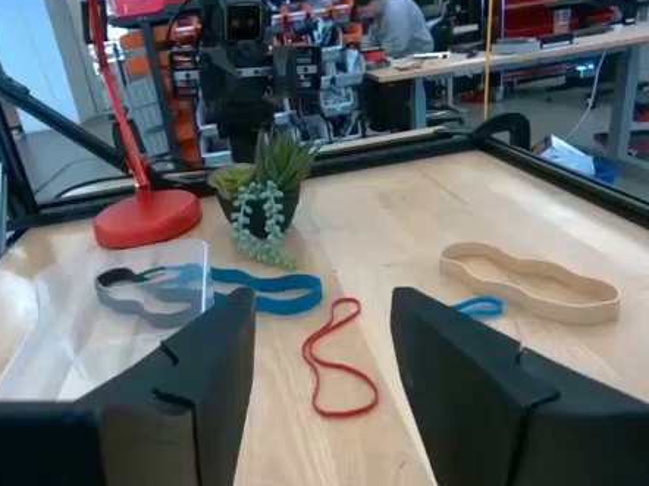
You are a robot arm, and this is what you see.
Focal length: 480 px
Where is the small green plant near (259, 248) left-right relative to the gripper fingers, and how far?
Answer: 2.9 centimeters left
How far in the gripper's pointing direction does the small green plant near (259, 248) lie beyond the fingertips?
Answer: 37.8 centimeters
